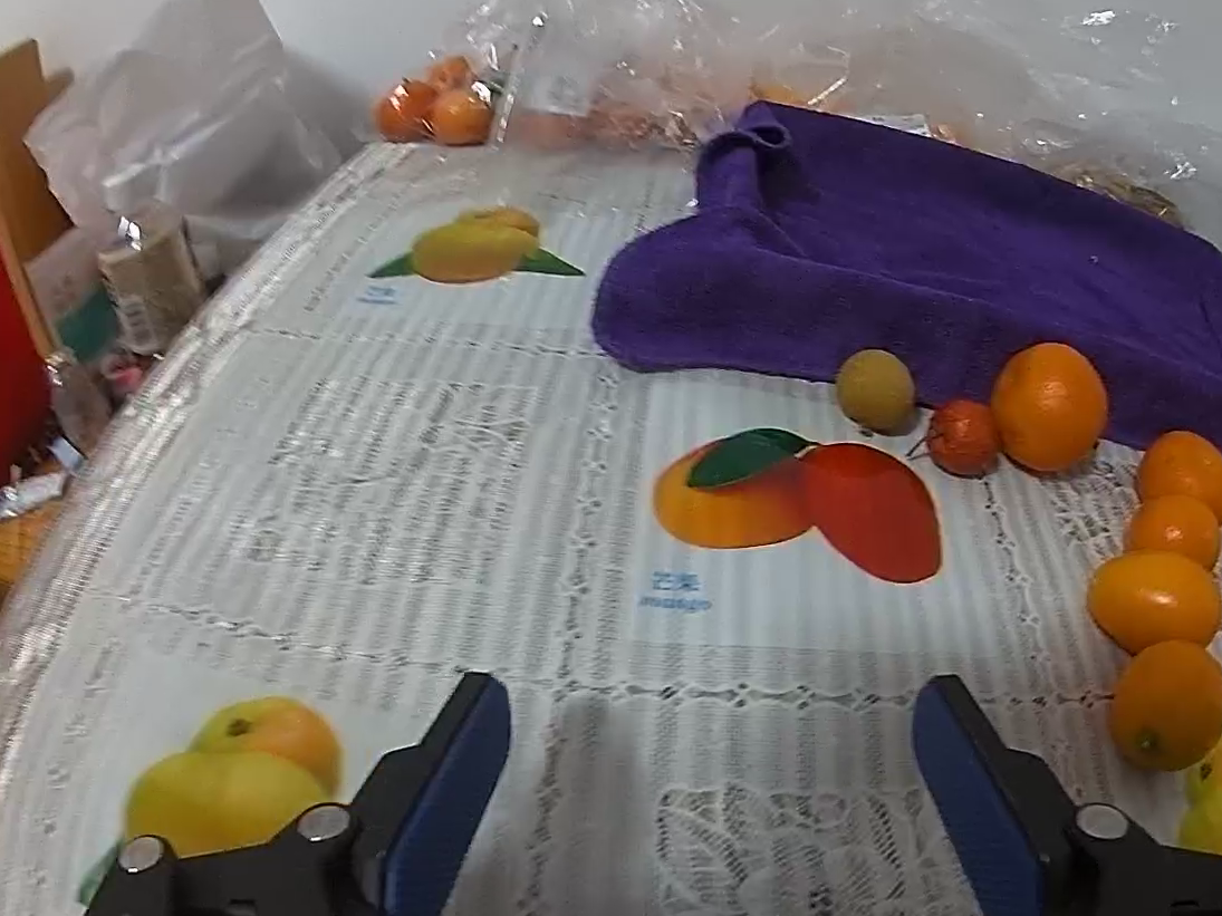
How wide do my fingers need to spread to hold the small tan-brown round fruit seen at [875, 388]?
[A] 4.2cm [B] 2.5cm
B

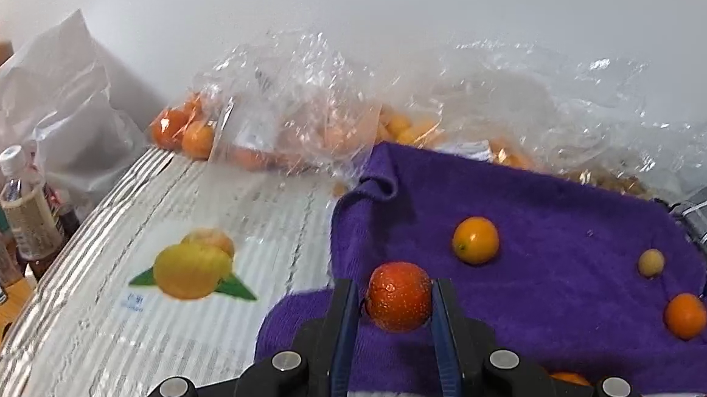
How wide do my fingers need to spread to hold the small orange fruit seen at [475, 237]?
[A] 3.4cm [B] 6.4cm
A

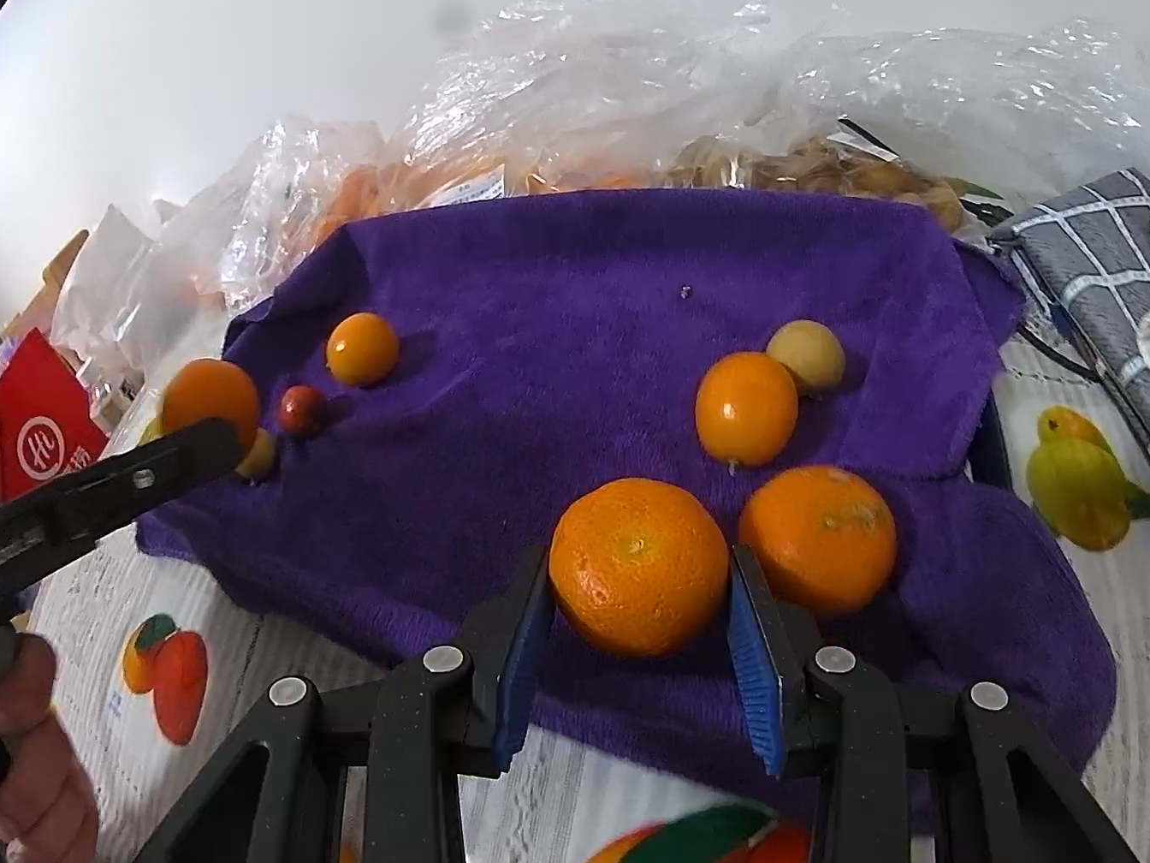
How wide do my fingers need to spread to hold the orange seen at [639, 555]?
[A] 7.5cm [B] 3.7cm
B

